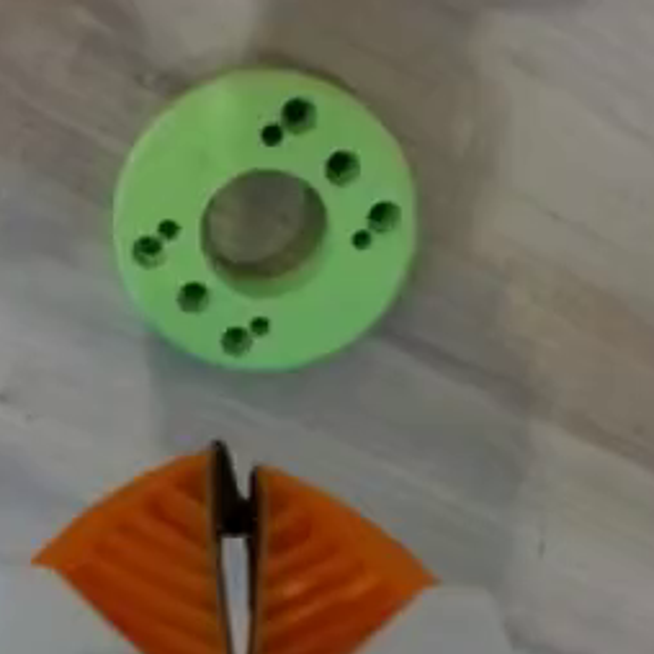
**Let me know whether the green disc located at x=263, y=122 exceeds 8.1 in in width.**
No.

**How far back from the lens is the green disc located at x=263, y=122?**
25.5 cm.

